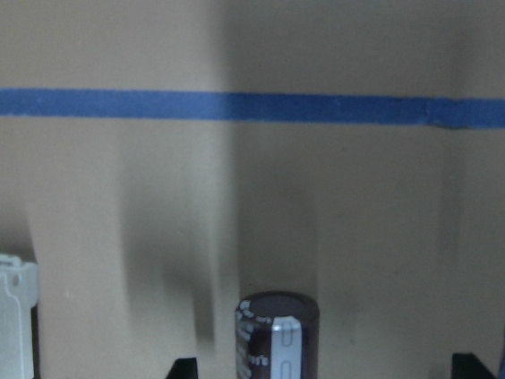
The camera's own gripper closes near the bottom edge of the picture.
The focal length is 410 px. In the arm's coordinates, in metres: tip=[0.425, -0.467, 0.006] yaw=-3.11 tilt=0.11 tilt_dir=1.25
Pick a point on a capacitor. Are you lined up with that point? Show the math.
Capacitor: at (278, 322)
Where the gripper would land: (321, 365)
Offset right in the picture ≈ -0.015 m
Offset up in the picture ≈ 0.026 m
Picture right, in the arm's axes = (cos(yaw), sin(yaw)) = (cos(-3.11), sin(-3.11)) = (-1.000, -0.032)
Picture up, in the arm's axes = (-sin(yaw), cos(yaw)) = (0.032, -1.000)
Move = offset right * picture right + offset up * picture up = -0.015 * (-1.000, -0.032) + 0.026 * (0.032, -1.000) = (0.016, -0.026) m
New position = tip + move = (0.425, -0.467) + (0.016, -0.026) = (0.441, -0.493) m
Distance to move = sqrt(0.016^2 + (-0.026)^2) = 0.031 m
Lined up (within 0.02 m)? 0.031 >= 0.02, so no
